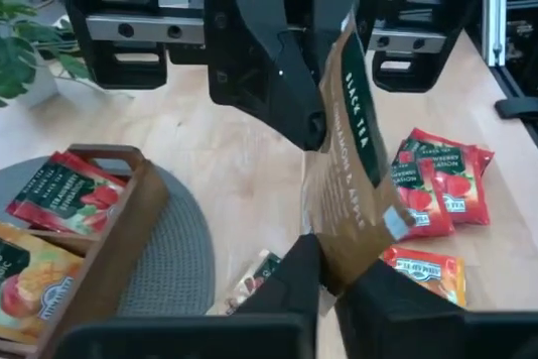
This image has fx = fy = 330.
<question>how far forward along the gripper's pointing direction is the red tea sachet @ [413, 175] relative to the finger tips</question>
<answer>0.179 m forward.</answer>
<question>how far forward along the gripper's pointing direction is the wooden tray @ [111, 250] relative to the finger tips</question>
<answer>0.118 m forward.</answer>
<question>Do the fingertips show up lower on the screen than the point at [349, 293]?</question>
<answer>No.</answer>
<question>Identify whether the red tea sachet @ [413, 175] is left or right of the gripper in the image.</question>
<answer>The red tea sachet @ [413, 175]? right.</answer>
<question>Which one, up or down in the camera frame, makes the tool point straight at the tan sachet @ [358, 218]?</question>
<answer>Up, in the camera frame.</answer>
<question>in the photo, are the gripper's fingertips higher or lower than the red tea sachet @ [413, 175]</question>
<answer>The gripper's fingertips are lower in the photo.</answer>
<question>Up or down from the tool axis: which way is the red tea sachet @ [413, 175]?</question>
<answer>In the gripper's frame, pointing straight at the red tea sachet @ [413, 175] requires the gripper to move down.</answer>
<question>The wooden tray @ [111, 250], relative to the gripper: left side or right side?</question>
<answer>left</answer>
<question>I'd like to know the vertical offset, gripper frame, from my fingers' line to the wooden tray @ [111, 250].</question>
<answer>Shift 0.076 m down to line up.</answer>
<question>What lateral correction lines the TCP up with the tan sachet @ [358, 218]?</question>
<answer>For the tan sachet @ [358, 218]: 0.004 m to the right.</answer>
